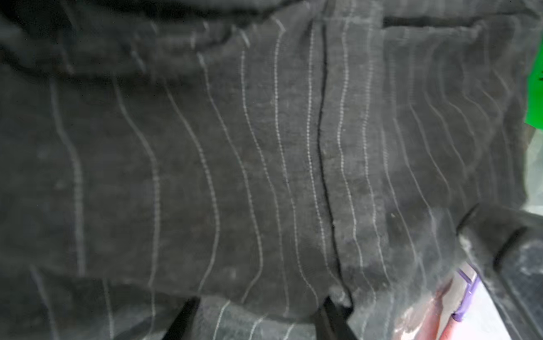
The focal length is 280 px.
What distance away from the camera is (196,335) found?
87 millimetres

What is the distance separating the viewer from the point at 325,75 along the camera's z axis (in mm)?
104

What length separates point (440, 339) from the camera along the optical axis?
51.4 cm

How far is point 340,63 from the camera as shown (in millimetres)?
104

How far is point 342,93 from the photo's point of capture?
0.11 metres

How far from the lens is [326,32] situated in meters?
0.10

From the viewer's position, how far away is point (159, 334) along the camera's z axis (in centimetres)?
10.8

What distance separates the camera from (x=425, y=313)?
0.42 m

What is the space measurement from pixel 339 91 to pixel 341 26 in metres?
0.02

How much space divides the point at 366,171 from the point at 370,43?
0.05m

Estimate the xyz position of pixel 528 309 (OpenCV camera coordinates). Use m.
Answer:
(0.076, 0.038, 0.087)

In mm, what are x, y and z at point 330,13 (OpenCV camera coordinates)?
(21, -51, 96)

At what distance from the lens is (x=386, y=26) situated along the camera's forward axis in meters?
0.12

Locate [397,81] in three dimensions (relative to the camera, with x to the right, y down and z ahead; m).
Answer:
(0.060, -0.040, 0.134)
